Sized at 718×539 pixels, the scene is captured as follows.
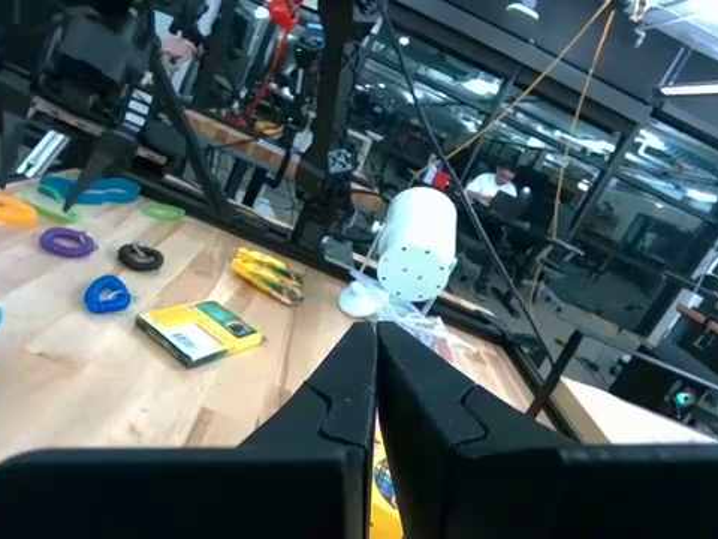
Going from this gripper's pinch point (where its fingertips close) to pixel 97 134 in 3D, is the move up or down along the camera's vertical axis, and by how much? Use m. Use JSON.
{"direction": "up", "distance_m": 0.134}

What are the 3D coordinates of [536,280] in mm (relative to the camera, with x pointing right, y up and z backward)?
(1459, -93, -4091)

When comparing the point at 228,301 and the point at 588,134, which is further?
the point at 588,134

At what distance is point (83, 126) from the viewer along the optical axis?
15.66 inches

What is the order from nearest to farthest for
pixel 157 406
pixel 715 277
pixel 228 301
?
pixel 157 406
pixel 228 301
pixel 715 277

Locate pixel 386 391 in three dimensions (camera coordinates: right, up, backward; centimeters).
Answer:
(0.5, -2.3, -9.2)

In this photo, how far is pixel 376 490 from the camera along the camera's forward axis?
1.111 ft

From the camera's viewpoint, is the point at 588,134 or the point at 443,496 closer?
the point at 443,496

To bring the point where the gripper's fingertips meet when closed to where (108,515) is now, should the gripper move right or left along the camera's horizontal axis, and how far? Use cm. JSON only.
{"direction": "left", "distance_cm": 2.3}

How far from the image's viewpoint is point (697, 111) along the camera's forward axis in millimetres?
3742

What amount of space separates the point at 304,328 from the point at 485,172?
11.768ft

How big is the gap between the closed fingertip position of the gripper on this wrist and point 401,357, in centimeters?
2.3

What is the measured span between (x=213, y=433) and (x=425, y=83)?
3823 mm

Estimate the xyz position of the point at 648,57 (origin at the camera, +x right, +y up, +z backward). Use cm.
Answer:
(216.1, 158.1, -370.3)

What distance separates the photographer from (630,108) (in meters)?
3.757

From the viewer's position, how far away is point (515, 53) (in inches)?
144.94

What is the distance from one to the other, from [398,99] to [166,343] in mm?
3599

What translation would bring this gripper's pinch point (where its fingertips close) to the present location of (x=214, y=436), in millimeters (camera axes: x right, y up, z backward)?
(-109, -102, -235)

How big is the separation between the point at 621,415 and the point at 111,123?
1.447ft

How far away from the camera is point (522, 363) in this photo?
76.8 cm

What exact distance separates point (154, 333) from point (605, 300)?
4315 millimetres

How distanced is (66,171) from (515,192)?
3.667 m

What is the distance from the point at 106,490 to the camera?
33 millimetres

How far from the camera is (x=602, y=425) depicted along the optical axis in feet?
0.905

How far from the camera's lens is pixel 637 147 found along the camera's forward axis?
3.821 m

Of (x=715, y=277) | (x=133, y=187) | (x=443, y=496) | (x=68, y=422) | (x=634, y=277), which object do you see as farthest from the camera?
(x=634, y=277)

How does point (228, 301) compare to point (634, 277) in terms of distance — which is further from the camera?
point (634, 277)
